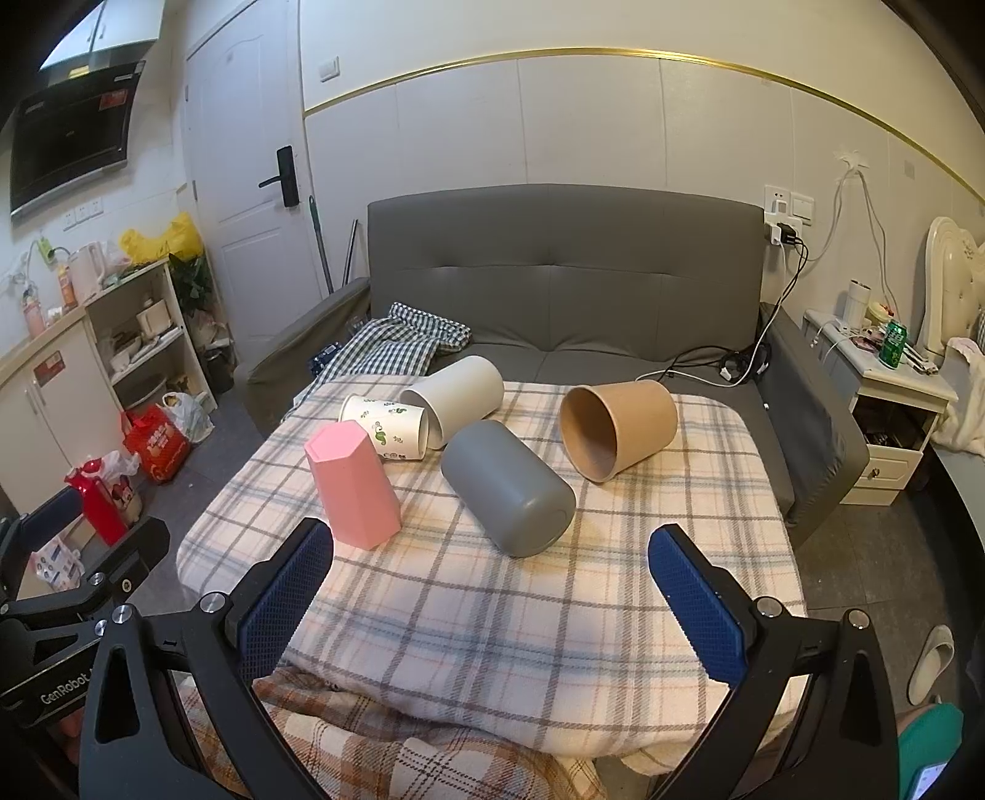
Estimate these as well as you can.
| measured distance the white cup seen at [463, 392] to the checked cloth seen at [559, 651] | 259 mm. |
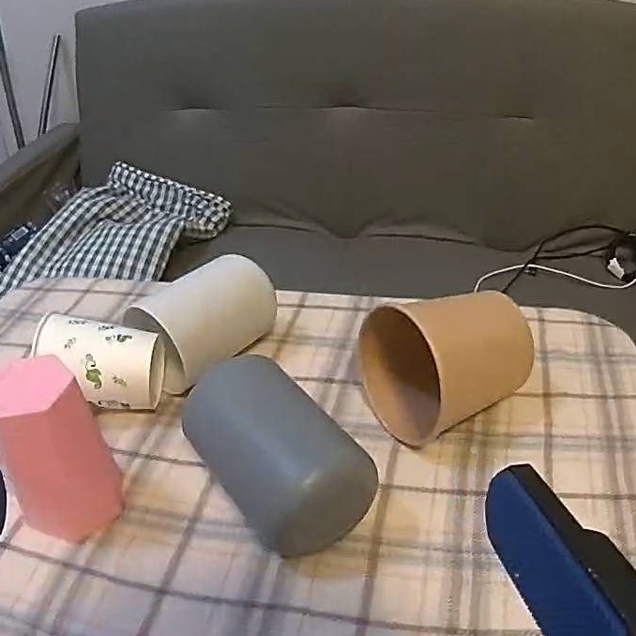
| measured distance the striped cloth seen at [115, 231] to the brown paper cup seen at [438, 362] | 759 mm. |
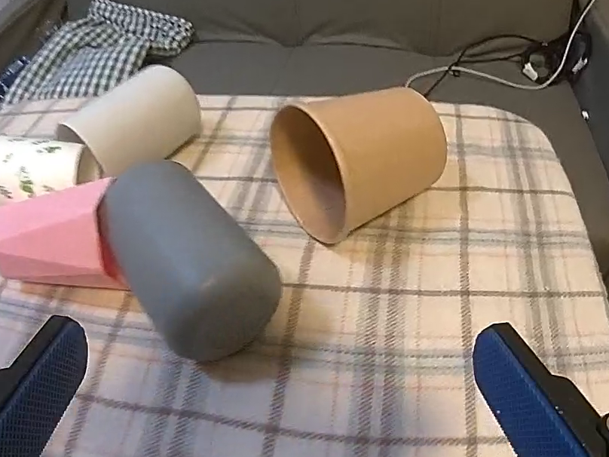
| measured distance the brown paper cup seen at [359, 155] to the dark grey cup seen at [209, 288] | 108 mm. |
